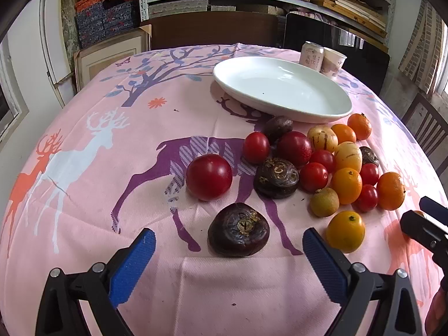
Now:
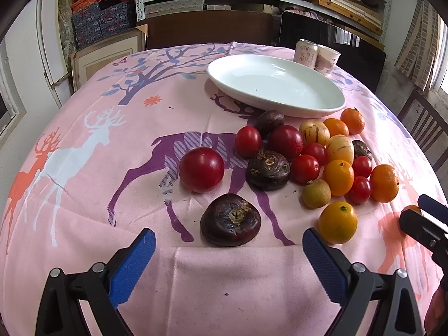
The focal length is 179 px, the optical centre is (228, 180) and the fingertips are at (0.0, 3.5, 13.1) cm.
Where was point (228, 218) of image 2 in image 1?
[237, 229]
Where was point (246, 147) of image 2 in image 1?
[255, 154]
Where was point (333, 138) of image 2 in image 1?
[341, 145]
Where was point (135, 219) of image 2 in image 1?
[139, 227]
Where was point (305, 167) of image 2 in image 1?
[313, 175]
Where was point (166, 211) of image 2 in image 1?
[172, 220]
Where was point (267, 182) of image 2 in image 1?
[275, 191]
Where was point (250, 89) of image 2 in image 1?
[257, 93]
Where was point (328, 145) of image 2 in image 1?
[336, 152]
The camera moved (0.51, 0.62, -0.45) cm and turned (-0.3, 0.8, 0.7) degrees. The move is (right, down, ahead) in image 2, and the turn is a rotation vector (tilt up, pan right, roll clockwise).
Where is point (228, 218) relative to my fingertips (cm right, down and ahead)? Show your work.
In image 1: (237, 229)
Lens distortion: small
With the camera's turn undone = (237, 229) rotated by (0.3, -0.8, -0.7) degrees = (235, 228)
Disparity in y = 228 - 218 = 10 px
Pixels from centre = 228 - 180 = 48 px
Depth = (focal length * move down - pixels from centre * move ahead) / disparity = (179 * 0.62 - 48 * (-0.45)) / 10 = (110.98 - (-21.6)) / 10 = 132.58 / 10 = 13.3 cm
Right of the camera = (x - centre x) * depth / focal length = (228 - 228) * 13.3 / 179 = 0.0 cm
Down from the camera = (y - centre y) * depth / focal length = (218 - 180) * 13.3 / 179 = 2.8 cm
From the fingertips = (right, down, depth) - fingertips = (0.0, 2.8, 13.3) - (0.0, 3.5, 13.1) = (0.0, -0.7, 0.2) cm
Between the fingers? yes
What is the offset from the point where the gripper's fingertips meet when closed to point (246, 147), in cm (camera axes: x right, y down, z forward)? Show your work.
In image 1: (255, 154)
Lens distortion: small
With the camera's turn undone = (255, 154) rotated by (0.3, -0.8, -0.7) degrees = (252, 153)
Disparity in x = 252 - 246 = 6 px, too small to triangulate
Depth ≈ 18.0 cm
Right of the camera = (x - centre x) * depth / focal length = (246 - 228) * 18.0 / 179 = 1.8 cm
Down from the camera = (y - centre y) * depth / focal length = (147 - 180) * 18.0 / 179 = -3.3 cm
From the fingertips = (right, down, depth) - fingertips = (1.8, -3.3, 18.0) - (0.0, 3.5, 13.1) = (1.8, -6.8, 4.9) cm
Between the fingers? no
